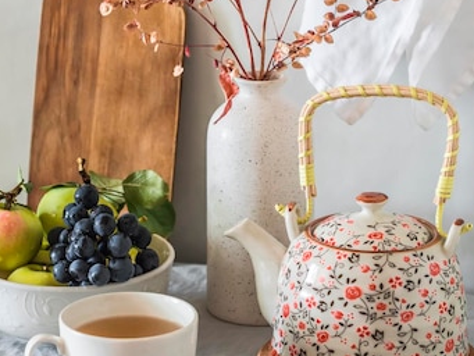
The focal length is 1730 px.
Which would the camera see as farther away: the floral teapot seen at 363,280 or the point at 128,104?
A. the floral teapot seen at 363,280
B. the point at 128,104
B.
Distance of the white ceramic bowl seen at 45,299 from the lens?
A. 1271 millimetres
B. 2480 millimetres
A.
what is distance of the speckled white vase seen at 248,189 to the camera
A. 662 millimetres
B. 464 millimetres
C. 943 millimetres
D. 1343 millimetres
D.
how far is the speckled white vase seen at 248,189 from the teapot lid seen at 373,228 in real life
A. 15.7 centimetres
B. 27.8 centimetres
A.
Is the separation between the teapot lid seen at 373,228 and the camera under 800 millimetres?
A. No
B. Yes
A.
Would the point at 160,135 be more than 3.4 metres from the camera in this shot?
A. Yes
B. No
B.
